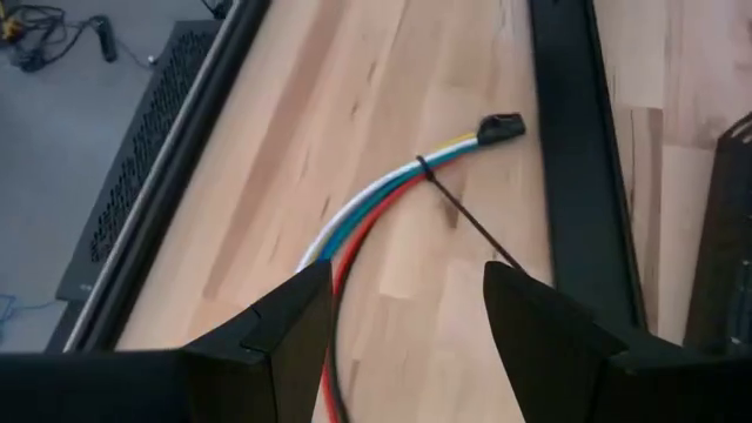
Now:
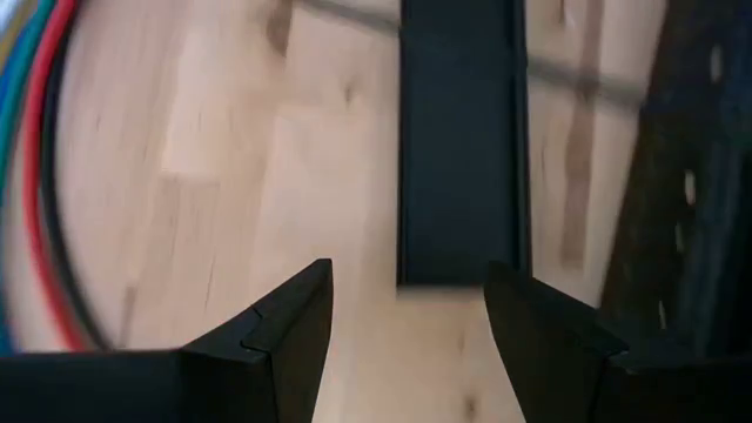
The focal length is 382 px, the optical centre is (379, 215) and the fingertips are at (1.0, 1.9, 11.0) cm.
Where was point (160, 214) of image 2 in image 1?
[377, 318]
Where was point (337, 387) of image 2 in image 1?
out of view
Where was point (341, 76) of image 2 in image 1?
[491, 240]
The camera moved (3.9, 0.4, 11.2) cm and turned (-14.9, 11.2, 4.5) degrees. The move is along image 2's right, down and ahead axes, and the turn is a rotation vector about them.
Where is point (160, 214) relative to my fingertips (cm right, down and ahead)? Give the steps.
In image 1: (377, 318)
Lens distortion: small
Without the rotation = (377, 318) rotated by (14.9, -11.2, -4.5) degrees = (307, 220)
Disparity in x = 307 − 160 = 147 px
Pixels from centre = 307 − 379 = -72 px
Depth = (focal length × move right − pixels from centre × move ahead) ÷ disparity = (382 × 3.9 − (-72) × 11.2) ÷ 147 = (1489.8 − (-806.4)) ÷ 147 = 2296.2 ÷ 147 = 15.6 cm
Right of the camera = (x − centre x) × depth ÷ focal length = (160 − 379) × 15.6 ÷ 382 = -8.9 cm
Down from the camera = (y − centre y) × depth ÷ focal length = (214 − 215) × 15.6 ÷ 382 = 0.0 cm
From the fingertips = (right, down, depth) − fingertips = (-8.9, 0.0, 15.6) − (1.0, 1.9, 11.0) = (-9.9, -1.9, 4.6) cm
Between the fingers? no
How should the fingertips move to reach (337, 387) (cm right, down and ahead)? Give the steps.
In image 1: out of view, so can't triangulate
Estimated depth ≈ 14.7 cm
Right of the camera = (x − centre x) × depth ÷ focal length = (337 − 379) × 14.7 ÷ 382 = -1.6 cm
Down from the camera = (y − centre y) × depth ÷ focal length = (387 − 215) × 14.7 ÷ 382 = 6.6 cm
From the fingertips = (right, down, depth) − fingertips = (-1.6, 6.6, 14.7) − (1.0, 1.9, 11.0) = (-2.6, 4.7, 3.7) cm
Between the fingers? no
